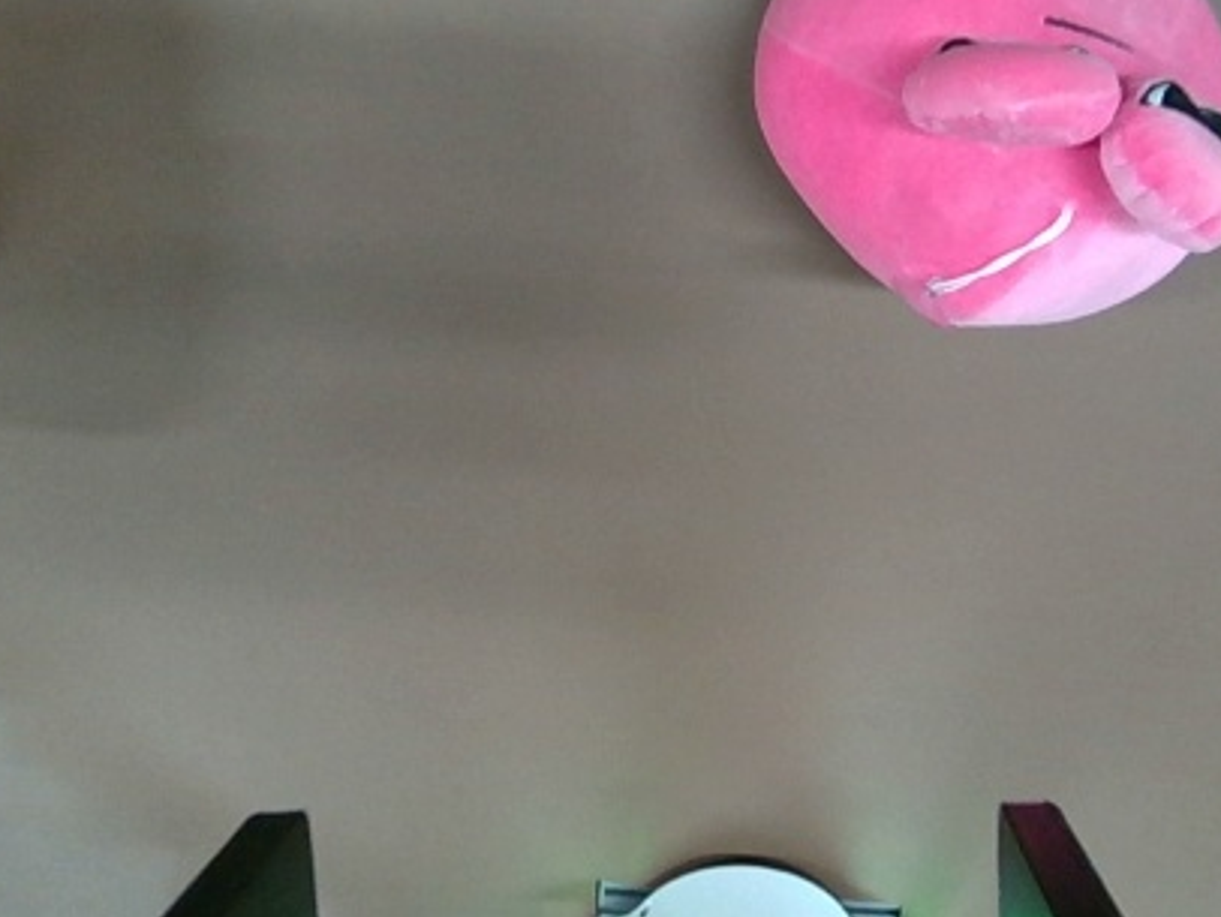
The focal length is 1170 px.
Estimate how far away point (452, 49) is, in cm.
51.1
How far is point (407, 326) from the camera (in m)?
0.565
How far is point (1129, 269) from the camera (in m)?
0.411
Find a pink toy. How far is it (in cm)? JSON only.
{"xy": [999, 91], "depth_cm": 33.5}
